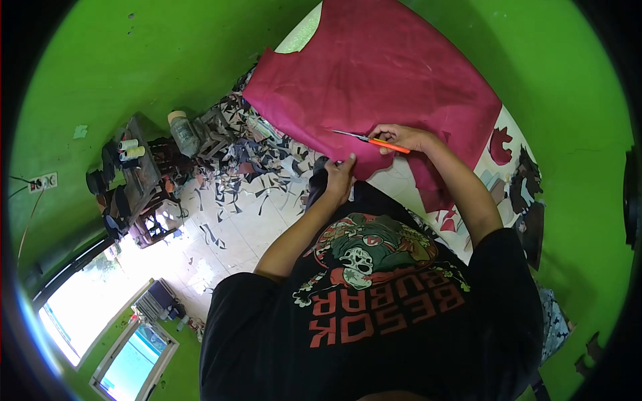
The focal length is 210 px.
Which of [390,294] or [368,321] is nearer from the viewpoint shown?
[368,321]

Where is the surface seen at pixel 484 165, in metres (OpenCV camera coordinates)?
(0.584, -0.121, 0.587)

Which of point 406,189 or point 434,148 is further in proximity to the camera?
point 406,189

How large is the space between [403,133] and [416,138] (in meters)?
0.04

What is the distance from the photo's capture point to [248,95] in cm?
56.4

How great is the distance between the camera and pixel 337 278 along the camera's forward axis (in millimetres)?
258

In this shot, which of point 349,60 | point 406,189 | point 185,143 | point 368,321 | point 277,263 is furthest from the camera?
point 185,143

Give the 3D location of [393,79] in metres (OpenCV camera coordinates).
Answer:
(0.205, -0.362, 0.527)

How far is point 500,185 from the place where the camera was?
60.3 centimetres

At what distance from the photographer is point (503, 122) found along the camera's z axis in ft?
1.76

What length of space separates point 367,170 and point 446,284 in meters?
0.41

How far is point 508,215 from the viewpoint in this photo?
603mm

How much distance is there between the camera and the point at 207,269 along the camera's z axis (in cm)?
168.5

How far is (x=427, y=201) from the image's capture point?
634mm

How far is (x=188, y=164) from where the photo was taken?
120.0 cm

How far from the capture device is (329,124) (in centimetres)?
55.0

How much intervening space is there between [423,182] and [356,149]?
0.839 ft

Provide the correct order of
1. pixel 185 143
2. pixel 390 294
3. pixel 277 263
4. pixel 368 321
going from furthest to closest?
pixel 185 143 → pixel 277 263 → pixel 390 294 → pixel 368 321

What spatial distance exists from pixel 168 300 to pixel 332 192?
2646 mm

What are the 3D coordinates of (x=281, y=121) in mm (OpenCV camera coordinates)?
(-134, -232, 586)

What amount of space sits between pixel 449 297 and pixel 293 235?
0.34m

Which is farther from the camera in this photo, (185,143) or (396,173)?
(185,143)

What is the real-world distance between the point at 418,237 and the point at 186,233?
6.368 feet
